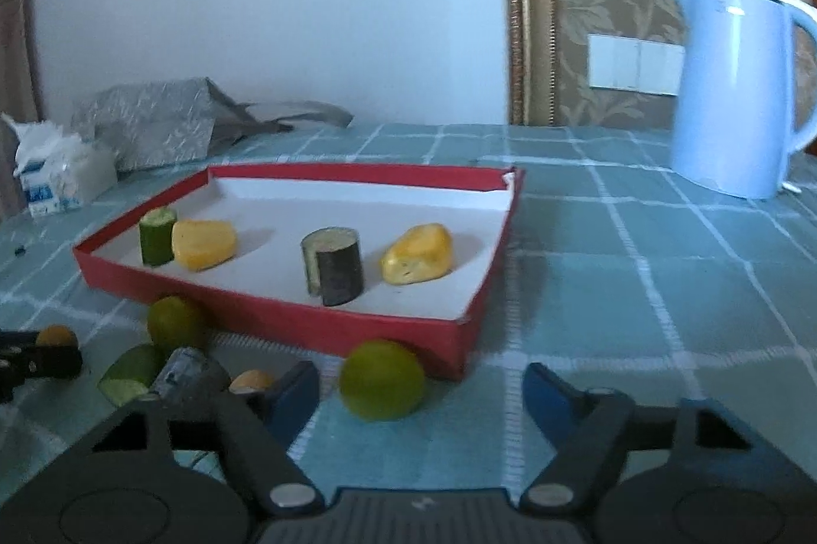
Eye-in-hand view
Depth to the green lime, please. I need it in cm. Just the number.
16.7
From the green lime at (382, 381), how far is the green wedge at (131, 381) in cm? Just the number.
12.0
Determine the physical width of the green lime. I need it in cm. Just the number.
3.6
